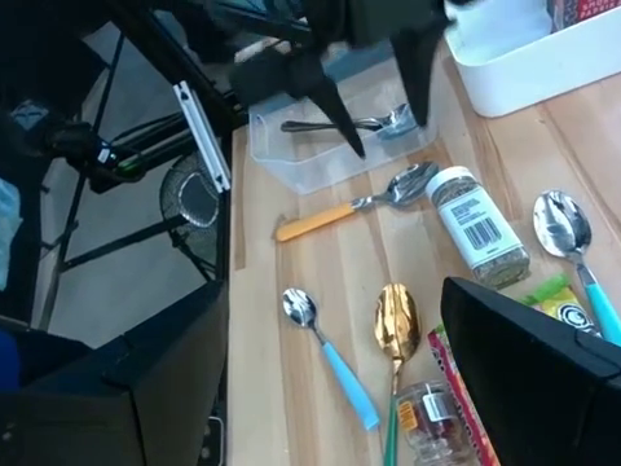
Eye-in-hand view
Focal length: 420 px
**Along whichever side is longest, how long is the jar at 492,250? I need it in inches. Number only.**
4.4

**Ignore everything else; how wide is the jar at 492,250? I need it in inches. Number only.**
1.7

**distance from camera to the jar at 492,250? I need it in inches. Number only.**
12.8

